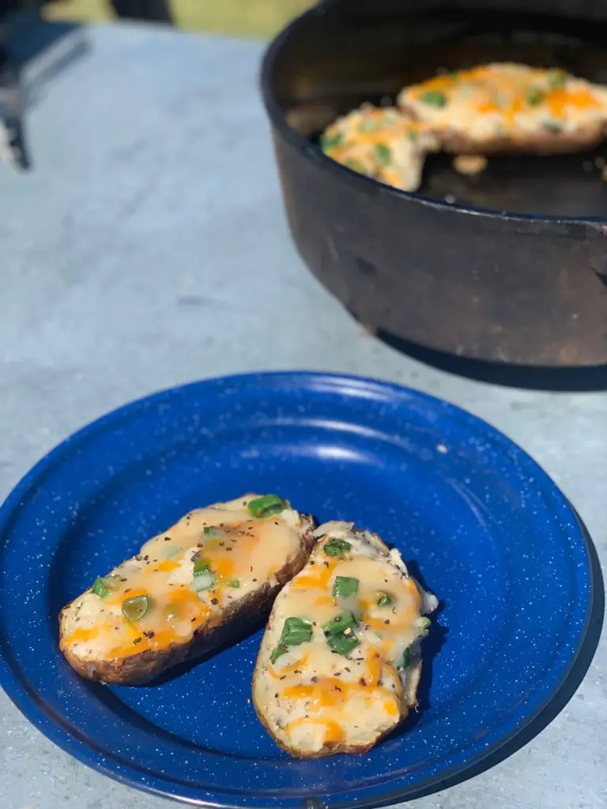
the twice-baked potato half at (186, 588) major axis length: 12 centimetres
breadth of the twice-baked potato half at (186, 588): 5 centimetres
the twice-baked potato half at (186, 588) depth estimate: 58 centimetres
